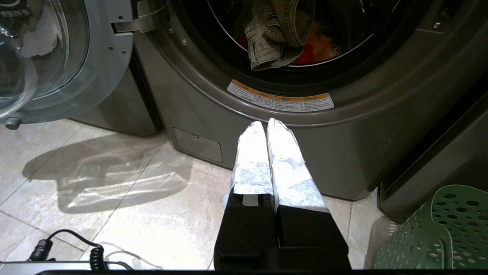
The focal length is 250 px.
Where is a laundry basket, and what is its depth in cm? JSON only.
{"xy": [438, 236], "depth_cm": 37.2}
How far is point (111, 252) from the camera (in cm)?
66.2
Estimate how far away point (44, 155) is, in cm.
85.3
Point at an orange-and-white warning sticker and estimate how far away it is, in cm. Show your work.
Pixel: (280, 99)
Edge pixels: (227, 91), (334, 106)
Span in the image = sqrt((334 - 227)^2 + (106 - 91)^2) = 108 px
True span: about 23.8 cm
Distance from the camera = focal length * true span / span in the image = 250 * 23.8 / 108 = 55.1 cm
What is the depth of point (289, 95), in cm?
54.2
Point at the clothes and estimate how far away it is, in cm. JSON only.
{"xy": [281, 42], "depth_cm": 56.7}
